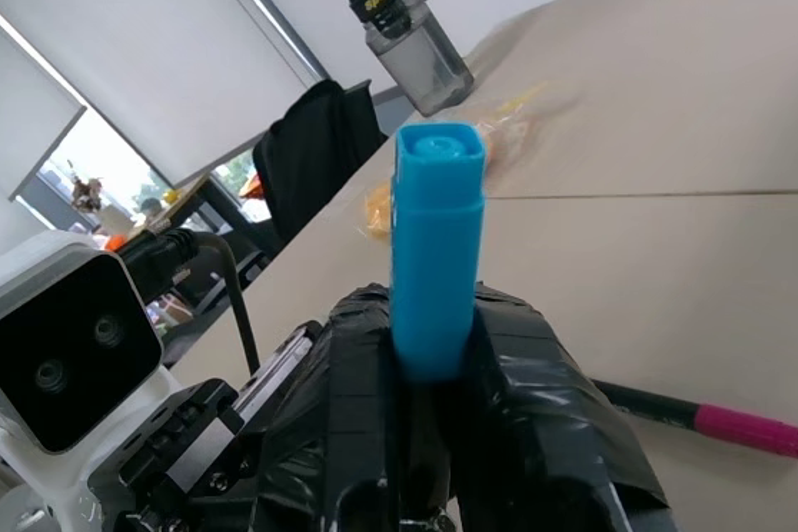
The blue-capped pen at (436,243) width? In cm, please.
1.1 cm
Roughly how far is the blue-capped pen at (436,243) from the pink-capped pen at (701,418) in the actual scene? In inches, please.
7.6 in
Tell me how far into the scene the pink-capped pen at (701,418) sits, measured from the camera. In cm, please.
20.9 cm
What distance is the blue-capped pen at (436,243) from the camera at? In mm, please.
67 mm
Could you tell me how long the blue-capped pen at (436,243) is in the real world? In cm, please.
3.3 cm
